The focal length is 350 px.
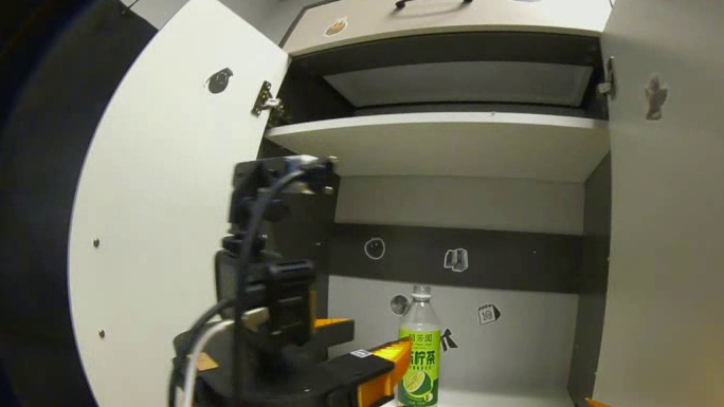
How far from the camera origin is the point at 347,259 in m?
0.688

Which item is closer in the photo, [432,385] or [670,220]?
[670,220]

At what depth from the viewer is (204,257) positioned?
403 millimetres

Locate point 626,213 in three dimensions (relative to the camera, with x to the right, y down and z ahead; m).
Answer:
(0.230, 0.001, 0.233)

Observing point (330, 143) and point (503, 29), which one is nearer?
point (503, 29)

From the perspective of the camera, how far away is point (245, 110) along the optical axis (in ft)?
1.488

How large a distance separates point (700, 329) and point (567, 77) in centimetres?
51.0

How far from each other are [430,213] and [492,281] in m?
0.187

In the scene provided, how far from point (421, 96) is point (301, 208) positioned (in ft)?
1.103

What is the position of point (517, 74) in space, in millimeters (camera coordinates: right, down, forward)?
(235, -259, 494)

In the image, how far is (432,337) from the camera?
0.431m

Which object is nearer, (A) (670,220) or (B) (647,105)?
(A) (670,220)

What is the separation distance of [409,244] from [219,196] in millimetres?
366

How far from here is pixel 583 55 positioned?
37.6 cm

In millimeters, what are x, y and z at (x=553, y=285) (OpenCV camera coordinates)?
(327, 161, 500)

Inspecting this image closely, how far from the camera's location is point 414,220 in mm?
639

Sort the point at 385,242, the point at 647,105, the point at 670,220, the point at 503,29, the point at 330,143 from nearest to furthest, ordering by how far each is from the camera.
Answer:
1. the point at 670,220
2. the point at 647,105
3. the point at 503,29
4. the point at 330,143
5. the point at 385,242

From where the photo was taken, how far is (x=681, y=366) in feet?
0.320

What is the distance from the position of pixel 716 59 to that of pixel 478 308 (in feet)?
1.851

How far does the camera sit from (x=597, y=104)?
14.87 inches

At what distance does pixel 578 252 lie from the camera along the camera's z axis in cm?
49.1

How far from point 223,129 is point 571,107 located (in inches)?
23.90

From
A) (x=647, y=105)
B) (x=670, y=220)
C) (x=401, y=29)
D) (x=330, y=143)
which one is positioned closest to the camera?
(x=670, y=220)
